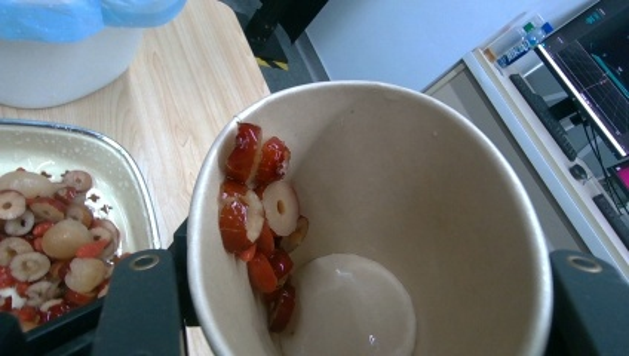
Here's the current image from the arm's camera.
### Let me check the distance from the bowl at (140, 193) to pixel (516, 257).
22.2 cm

### How far into the scene is pixel (516, 257), counting from the camera?
6.9 cm

### Tell me how far into the scene the bowl at (140, 193) sits, measured from the camera.
22.0 cm

### At what distance from the camera does pixel (33, 97) appear?
30.3 cm

### How far into the scene is pixel (425, 42), counting from the camera?
138.3 cm

### Depth of pixel (420, 174) from the viewer?
10.1 cm

### Depth reading at pixel (273, 42)?
174.2 cm

### Depth reading at pixel (365, 285)?
14.2 cm

